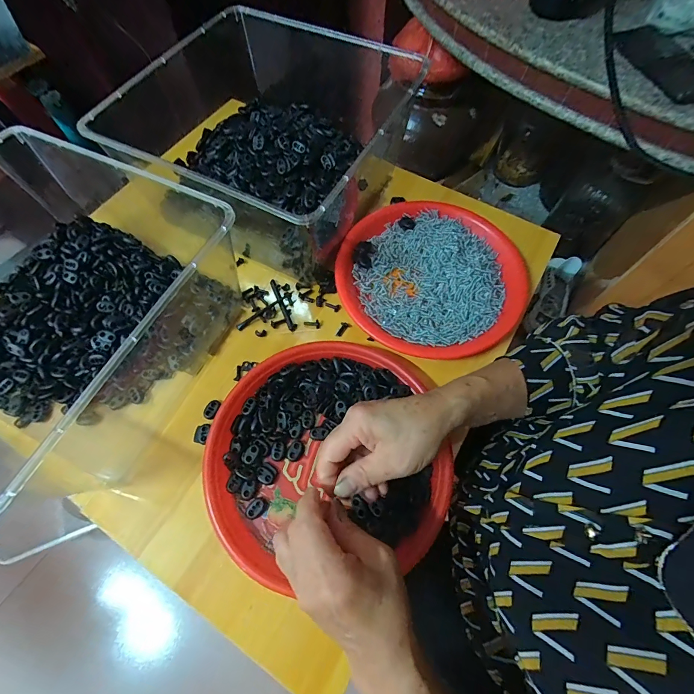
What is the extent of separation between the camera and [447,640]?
389 mm

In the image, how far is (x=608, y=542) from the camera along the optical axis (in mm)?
222

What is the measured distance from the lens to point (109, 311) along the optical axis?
427mm

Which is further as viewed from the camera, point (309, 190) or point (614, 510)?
point (309, 190)

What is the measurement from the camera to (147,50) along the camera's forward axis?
0.74 meters

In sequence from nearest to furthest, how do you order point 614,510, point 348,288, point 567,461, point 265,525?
point 614,510 < point 567,461 < point 265,525 < point 348,288

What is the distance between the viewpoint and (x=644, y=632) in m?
0.18

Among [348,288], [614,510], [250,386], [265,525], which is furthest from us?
[348,288]

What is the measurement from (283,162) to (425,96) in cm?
66.1

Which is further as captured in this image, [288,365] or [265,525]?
[288,365]

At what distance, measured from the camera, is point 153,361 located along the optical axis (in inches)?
16.22

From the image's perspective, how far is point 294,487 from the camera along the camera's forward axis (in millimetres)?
367

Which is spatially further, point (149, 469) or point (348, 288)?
point (348, 288)

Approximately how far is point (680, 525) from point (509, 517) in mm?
101

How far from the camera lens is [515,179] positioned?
4.005 ft

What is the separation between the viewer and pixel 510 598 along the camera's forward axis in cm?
24.3

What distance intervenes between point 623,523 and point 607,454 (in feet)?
0.13

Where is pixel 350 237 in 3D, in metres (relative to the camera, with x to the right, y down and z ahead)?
(0.004, -0.145, 0.476)

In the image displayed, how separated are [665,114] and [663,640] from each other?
0.63 meters

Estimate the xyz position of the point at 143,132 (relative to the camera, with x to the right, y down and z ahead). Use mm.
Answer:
(-534, -561, 933)

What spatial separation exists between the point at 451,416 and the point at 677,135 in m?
0.56

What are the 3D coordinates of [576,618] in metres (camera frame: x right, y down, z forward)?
(0.130, 0.154, 0.209)

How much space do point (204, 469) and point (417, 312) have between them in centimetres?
28.8
